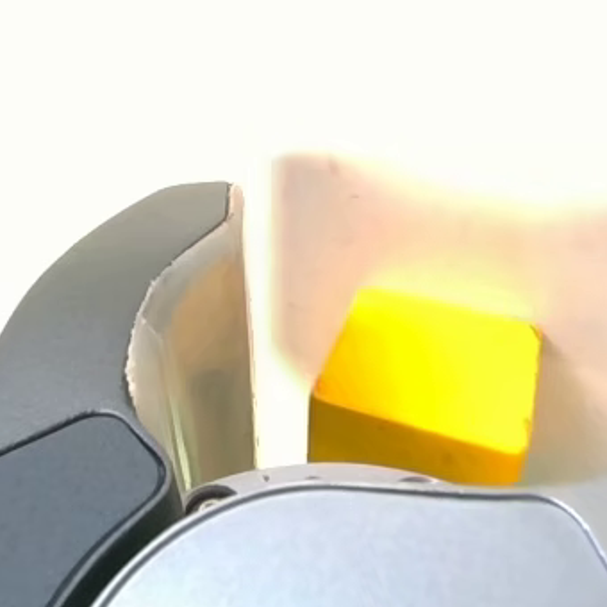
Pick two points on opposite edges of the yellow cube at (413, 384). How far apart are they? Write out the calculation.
Actual span ≈ 4.0 cm
Endpoints: (324, 371), (534, 402)
Apparent span = √((534 - 324)² + (402 - 371)²) = 212 px
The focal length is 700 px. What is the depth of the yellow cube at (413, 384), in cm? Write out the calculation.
Depth = focal length · actual span / apparent span = 700 · 4.0 / 212 = 13.2 cm
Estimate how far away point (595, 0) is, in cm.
11.5
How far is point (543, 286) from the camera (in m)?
0.144
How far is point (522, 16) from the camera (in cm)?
12.1
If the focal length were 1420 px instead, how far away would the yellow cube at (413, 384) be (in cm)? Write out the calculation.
Depth = focal length · actual span / apparent span = 1420 · 4.0 / 212 = 26.8 cm
